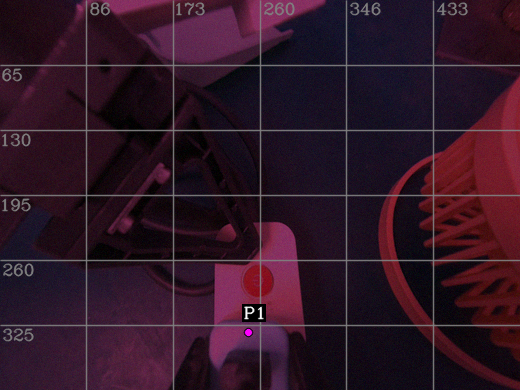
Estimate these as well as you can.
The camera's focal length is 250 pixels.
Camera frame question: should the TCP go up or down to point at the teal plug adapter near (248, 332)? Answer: In the picture, up.
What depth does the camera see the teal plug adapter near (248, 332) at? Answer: 0.083 m or so.
